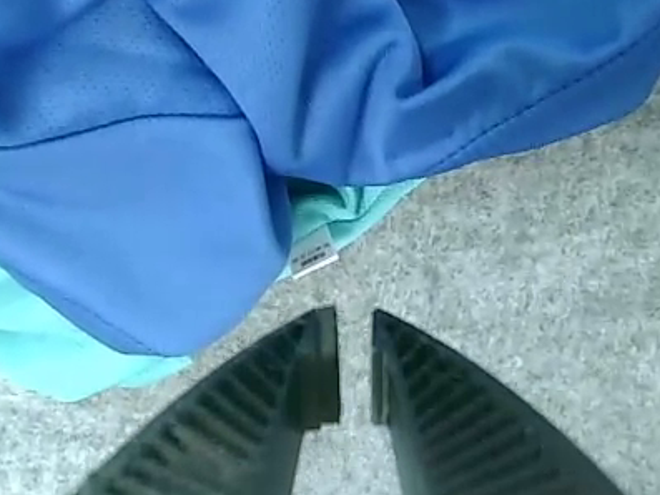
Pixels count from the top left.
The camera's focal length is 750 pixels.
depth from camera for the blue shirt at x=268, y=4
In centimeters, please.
about 14.5cm
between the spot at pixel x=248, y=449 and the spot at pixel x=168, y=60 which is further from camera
the spot at pixel x=168, y=60
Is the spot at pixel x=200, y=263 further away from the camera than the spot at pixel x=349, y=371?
no
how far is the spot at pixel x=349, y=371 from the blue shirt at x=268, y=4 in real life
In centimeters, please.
about 12.4cm
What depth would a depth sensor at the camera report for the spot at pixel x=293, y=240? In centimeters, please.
about 20.4cm
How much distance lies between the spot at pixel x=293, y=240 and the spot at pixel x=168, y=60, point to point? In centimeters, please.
about 6.7cm
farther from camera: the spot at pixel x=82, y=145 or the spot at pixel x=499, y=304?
the spot at pixel x=499, y=304
